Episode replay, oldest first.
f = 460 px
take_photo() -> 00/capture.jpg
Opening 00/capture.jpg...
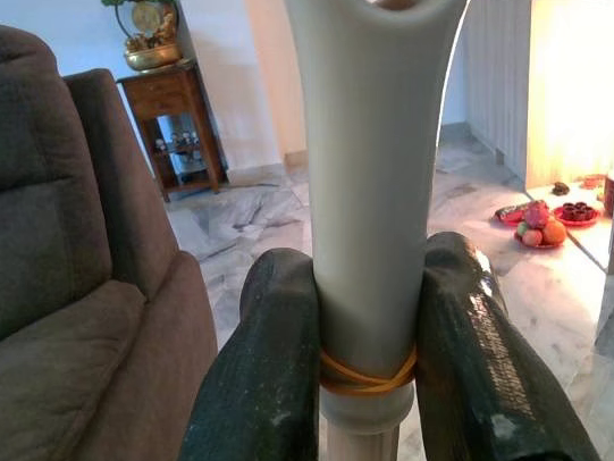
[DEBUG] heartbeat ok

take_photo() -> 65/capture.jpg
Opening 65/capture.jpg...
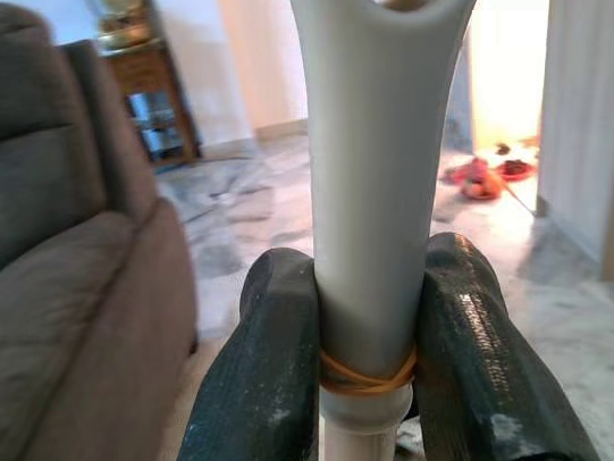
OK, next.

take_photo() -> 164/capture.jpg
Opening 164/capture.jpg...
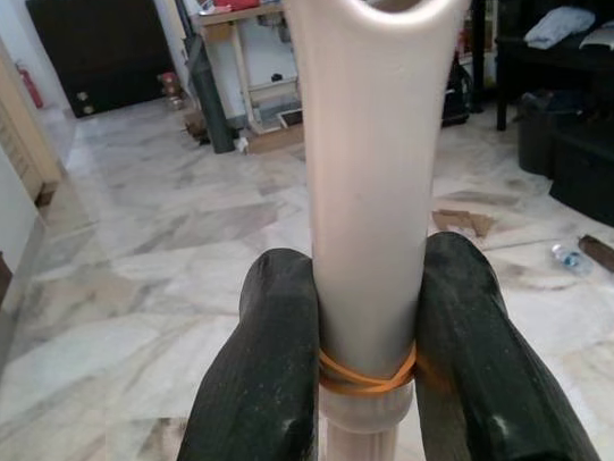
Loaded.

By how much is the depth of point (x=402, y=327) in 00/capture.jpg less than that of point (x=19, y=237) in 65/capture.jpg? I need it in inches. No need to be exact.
33
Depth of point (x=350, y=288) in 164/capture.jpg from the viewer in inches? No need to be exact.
3
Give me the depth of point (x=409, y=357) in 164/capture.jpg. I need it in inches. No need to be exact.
3
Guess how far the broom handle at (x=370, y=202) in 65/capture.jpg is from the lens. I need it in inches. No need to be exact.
3
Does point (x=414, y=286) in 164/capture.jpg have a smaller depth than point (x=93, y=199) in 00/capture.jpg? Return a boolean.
true
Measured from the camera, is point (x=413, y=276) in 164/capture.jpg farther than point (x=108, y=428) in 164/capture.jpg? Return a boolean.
false
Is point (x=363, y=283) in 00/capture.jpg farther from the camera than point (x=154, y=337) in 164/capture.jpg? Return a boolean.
false
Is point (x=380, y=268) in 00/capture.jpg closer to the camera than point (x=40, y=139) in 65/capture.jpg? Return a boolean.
true
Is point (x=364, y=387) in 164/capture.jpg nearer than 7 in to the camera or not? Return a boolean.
true
